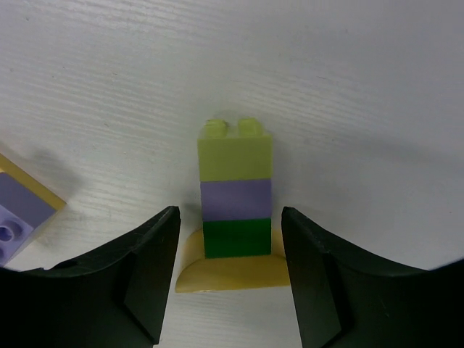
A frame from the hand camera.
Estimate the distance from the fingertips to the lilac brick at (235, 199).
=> The Euclidean distance from the gripper fingertips to the lilac brick at (235, 199) is 2.0 cm.
